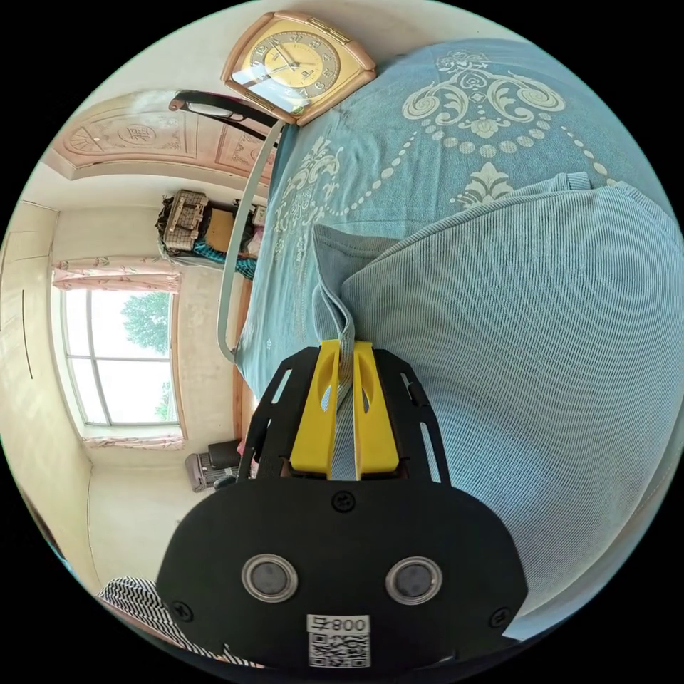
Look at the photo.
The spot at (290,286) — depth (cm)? 40.1 cm
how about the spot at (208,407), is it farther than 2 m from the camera Yes
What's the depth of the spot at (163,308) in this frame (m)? 2.097 m
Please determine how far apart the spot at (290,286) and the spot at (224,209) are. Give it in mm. 2108 mm
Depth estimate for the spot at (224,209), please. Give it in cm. 159.3 cm
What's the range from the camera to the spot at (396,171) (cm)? 19.9 cm
